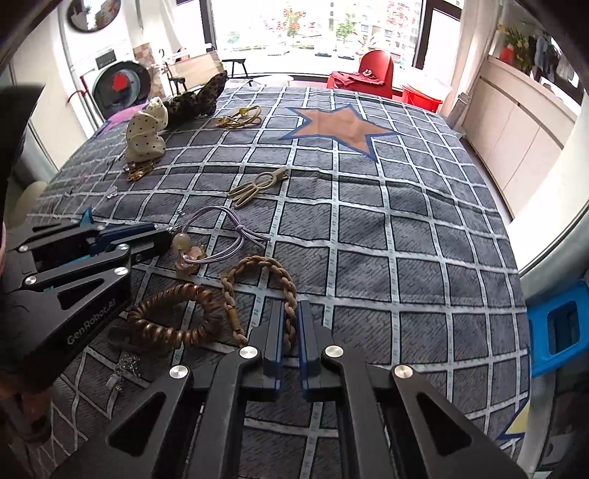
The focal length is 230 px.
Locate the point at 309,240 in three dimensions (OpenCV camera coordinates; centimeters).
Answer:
(1.4, -0.7, 15.5)

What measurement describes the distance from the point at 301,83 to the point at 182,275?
1.93 metres

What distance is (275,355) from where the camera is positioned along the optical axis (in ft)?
0.24

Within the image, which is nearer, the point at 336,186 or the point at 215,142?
the point at 336,186

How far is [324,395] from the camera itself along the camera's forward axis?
0.203 feet

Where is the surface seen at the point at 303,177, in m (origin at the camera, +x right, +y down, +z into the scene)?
(0.013, -0.064, 0.189)

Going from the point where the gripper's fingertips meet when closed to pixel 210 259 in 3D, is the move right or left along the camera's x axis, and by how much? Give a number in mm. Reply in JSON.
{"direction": "left", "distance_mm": 54}

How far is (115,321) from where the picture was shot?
12.3 centimetres

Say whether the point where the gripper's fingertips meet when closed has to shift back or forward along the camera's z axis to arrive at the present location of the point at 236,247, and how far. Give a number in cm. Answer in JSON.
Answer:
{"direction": "forward", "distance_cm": 2.4}

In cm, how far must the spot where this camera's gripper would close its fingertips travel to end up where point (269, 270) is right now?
3.1

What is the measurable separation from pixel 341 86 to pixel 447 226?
4.558ft

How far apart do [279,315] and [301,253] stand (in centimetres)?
5.5

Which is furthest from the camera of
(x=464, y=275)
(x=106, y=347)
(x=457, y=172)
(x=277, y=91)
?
(x=277, y=91)

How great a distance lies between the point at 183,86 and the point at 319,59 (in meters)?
1.14

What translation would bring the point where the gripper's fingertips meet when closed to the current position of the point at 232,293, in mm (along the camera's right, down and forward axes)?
(-35, -11, 3)

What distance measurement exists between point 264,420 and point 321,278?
92 millimetres

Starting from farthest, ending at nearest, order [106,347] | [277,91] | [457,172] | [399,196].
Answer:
[277,91] → [457,172] → [399,196] → [106,347]

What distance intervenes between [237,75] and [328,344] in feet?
5.97

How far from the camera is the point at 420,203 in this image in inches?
6.81

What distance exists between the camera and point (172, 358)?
0.11 m

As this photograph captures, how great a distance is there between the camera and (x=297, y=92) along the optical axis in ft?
1.04

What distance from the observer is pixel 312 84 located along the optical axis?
1.48m

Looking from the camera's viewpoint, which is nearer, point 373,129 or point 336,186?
point 336,186

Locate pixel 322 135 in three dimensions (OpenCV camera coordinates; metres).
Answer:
(0.038, -0.131, 0.230)

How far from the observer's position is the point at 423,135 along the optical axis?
0.25 m

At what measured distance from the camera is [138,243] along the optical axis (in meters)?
0.13

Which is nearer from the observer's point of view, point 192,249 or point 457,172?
point 192,249
